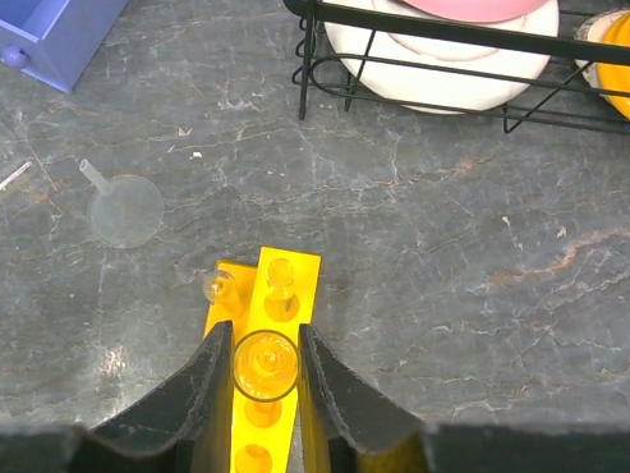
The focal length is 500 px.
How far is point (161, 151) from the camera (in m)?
0.429
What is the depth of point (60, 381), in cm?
38.8
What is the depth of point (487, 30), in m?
0.279
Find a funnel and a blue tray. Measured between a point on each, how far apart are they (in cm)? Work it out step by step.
Funnel: at (123, 207), depth ~ 41.8 cm
Blue tray: at (102, 23), depth ~ 43.6 cm
Offset across the image ~ 16.6 cm
Depth offset = 43.6 - 41.8 = 1.8 cm
Total distance = sqrt(offset across the image**2 + depth offset**2) = sqrt(16.6**2 + 1.8**2) = 16.7 cm
